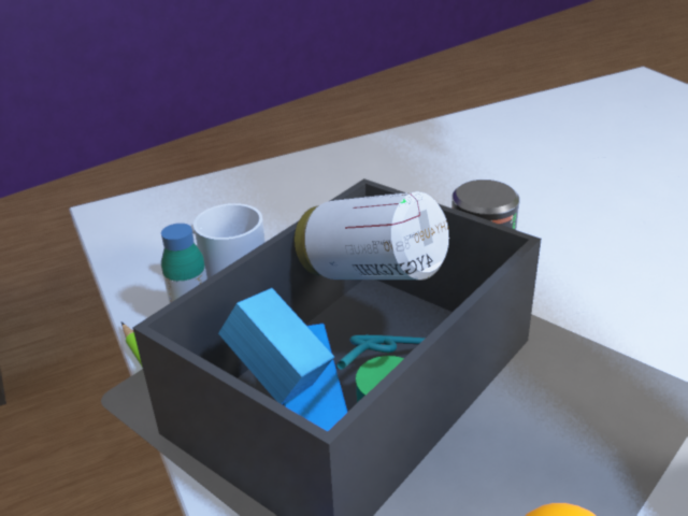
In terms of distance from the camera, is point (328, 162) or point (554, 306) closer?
point (554, 306)

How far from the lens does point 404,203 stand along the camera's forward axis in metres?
0.615

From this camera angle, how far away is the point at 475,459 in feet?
2.025

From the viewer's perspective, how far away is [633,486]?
23.20 inches

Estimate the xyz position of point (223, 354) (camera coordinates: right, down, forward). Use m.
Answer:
(-0.109, 0.087, 0.675)

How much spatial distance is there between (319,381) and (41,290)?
1893 millimetres

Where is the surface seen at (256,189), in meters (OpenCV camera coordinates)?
(-0.119, -0.093, 1.016)

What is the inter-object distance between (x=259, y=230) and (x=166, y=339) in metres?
0.221

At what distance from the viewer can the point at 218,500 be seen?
1.947ft

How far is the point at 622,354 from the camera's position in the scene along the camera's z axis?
71.7 cm

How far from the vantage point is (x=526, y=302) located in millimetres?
695

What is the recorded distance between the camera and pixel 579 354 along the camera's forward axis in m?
0.719

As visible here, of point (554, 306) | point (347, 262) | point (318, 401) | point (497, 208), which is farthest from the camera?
point (554, 306)

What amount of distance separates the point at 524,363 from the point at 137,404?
36.3 centimetres

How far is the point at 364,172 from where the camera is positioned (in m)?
1.046

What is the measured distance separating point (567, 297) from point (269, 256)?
0.328 metres

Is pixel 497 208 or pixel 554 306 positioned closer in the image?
pixel 497 208

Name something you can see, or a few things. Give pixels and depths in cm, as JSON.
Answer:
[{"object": "box", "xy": [275, 345], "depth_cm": 58.2}, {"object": "jar", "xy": [373, 238], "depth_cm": 62.1}]
